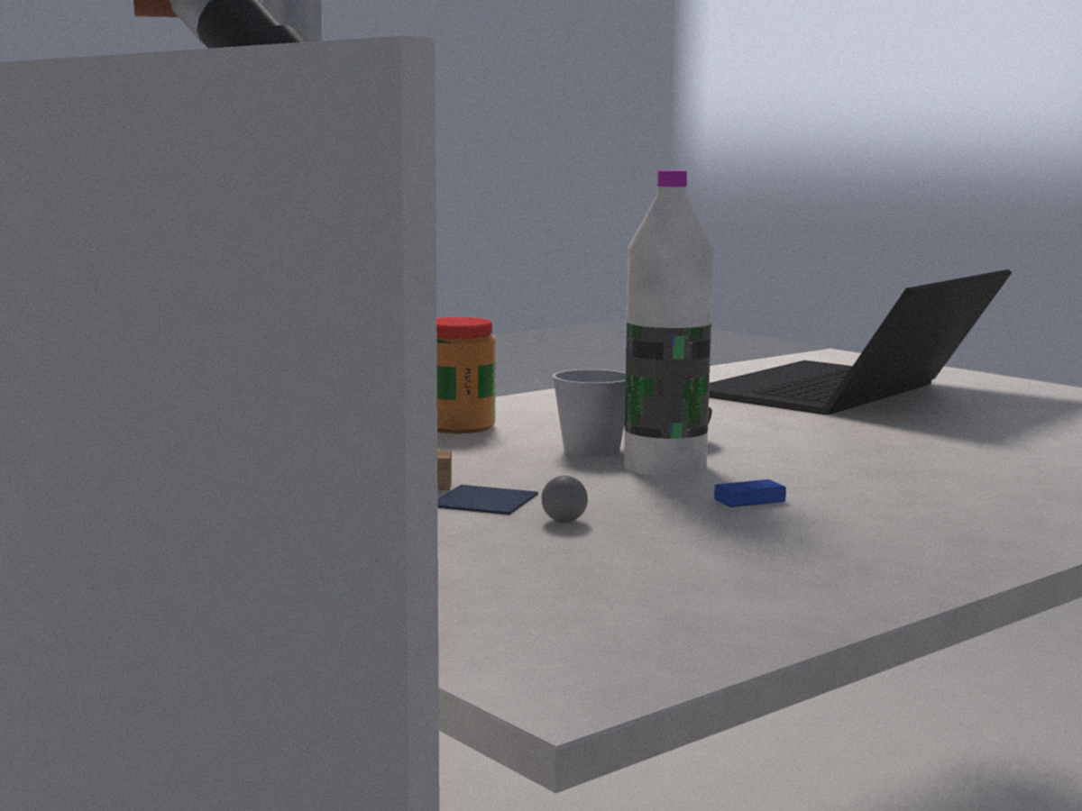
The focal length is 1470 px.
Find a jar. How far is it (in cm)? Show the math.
Pixel: (465, 375)
Edge pixels: (466, 317), (466, 432)
Span in the image = 432 − 317 = 115 px
Real span ≈ 13.4 cm
Depth = focal length × real span ÷ span in the image = 1470 × 13.4 ÷ 115 = 171.3 cm
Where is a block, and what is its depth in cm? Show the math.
Pixel: (749, 493)
Edge pixels: (714, 496), (786, 489)
Span in the image = √((786 − 714)² + (496 − 489)²) = 72 px
Real span ≈ 7.0 cm
Depth = focal length × real span ÷ span in the image = 1470 × 7.0 ÷ 72 = 142.9 cm
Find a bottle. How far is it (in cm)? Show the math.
Pixel: (668, 336)
Edge pixels: (666, 476), (672, 170)
Span in the image = √((672 − 666)² + (476 − 170)²) = 306 px
Real span ≈ 31.2 cm
Depth = focal length × real span ÷ span in the image = 1470 × 31.2 ÷ 306 = 149.9 cm
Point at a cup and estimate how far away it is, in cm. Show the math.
Pixel: (591, 411)
Edge pixels: (558, 413), (624, 413)
Span in the image = 624 − 558 = 66 px
Real span ≈ 7.2 cm
Depth = focal length × real span ÷ span in the image = 1470 × 7.2 ÷ 66 = 160.4 cm
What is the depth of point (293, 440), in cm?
83.4
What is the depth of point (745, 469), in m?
1.56
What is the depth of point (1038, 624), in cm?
312.6
